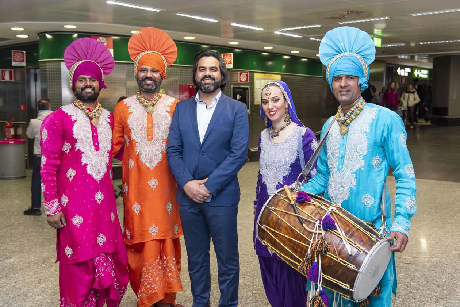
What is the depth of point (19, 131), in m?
11.570
